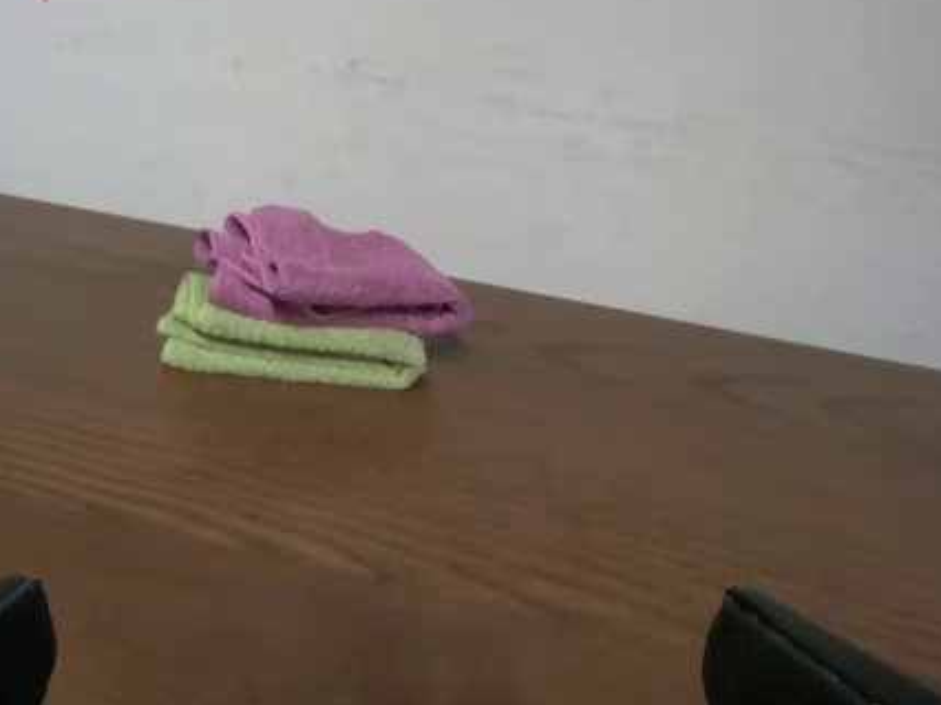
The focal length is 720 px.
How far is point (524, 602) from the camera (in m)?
0.321
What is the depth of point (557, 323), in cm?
57.2
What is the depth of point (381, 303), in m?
0.442
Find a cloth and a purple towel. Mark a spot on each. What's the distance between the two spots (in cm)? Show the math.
Cloth: pixel (228, 343), depth ≈ 43.7 cm
Purple towel: pixel (308, 275), depth ≈ 42.0 cm
Gap across the image ≈ 6.4 cm
Depth gap = 43.7 - 42.0 = 1.7 cm
Distance = √(gap across the image² + depth gap²) = √(6.4² + 1.7²) = 6.6 cm
